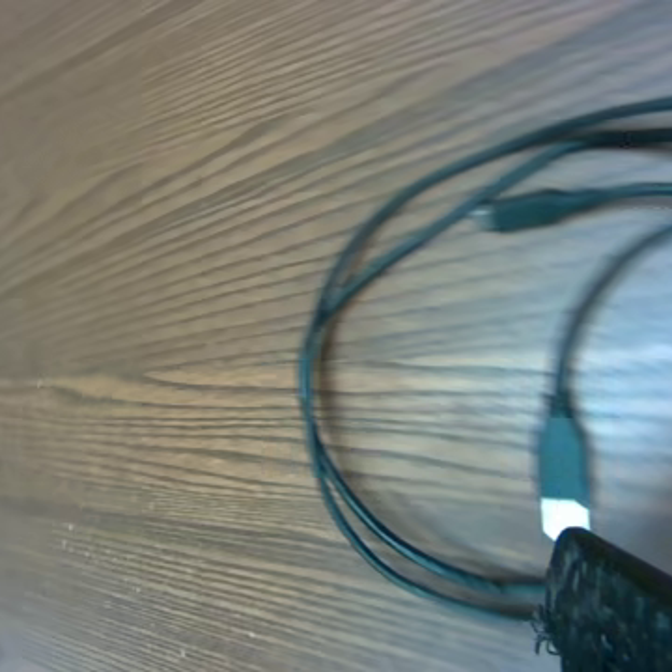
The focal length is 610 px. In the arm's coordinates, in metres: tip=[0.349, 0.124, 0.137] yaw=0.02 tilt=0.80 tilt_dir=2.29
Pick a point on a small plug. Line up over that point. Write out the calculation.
Small plug: pixel (562, 448)
Going straight down, the gripper lands at: (485, 482)
Gap right in the image ≈ 0.026 m
Gap up in the image ≈ 0.012 m
Image right, in the arm's axes = (cos(yaw), sin(yaw)) = (cos(0.02), sin(0.02)) = (1.000, 0.020)
Image up, in the arm's axes = (-sin(yaw), cos(yaw)) = (-0.020, 1.000)
Move = gap right × image right + gap up × image up = 0.026 × (1.000, 0.020) + 0.012 × (-0.020, 1.000) = (0.026, 0.013) m
Target = tip + move = (0.349, 0.124) + (0.026, 0.013) = (0.375, 0.137) m
Distance to move = √(0.026² + 0.013²) = 0.029 m
Lined up to begin with (within 0.02 m)? 0.029 ≥ 0.02, so no
